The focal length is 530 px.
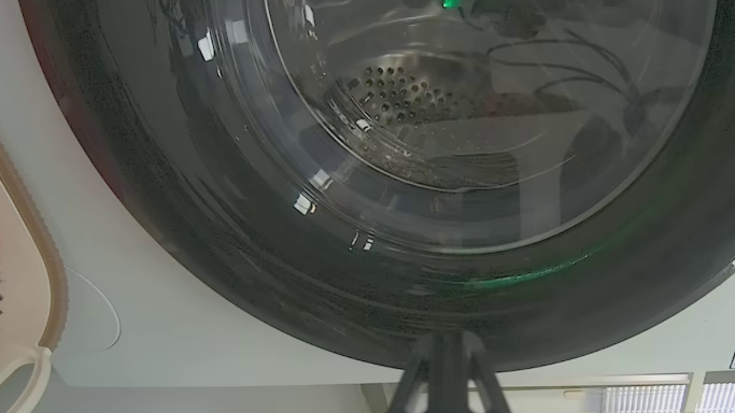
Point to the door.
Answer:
[133,166]

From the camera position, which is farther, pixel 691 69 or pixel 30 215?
pixel 30 215

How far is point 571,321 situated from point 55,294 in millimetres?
423

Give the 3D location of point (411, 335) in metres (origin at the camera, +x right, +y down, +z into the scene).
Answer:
(0.036, 0.104, 0.416)

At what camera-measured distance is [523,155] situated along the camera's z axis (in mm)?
409

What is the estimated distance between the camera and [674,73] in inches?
13.61

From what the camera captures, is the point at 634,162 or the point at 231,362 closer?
the point at 634,162

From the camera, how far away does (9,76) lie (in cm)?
45.6

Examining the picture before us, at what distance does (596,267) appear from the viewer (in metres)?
0.379

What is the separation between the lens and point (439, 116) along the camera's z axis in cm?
42.6

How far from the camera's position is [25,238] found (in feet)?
1.541

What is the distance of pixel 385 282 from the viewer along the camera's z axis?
0.423 m

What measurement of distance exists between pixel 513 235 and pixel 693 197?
0.133m

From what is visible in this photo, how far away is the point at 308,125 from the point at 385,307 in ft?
0.527

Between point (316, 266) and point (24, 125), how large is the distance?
26.3cm

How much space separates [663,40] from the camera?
347 millimetres

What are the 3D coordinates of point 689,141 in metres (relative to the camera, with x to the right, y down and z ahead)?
(0.223, -0.048, 0.343)
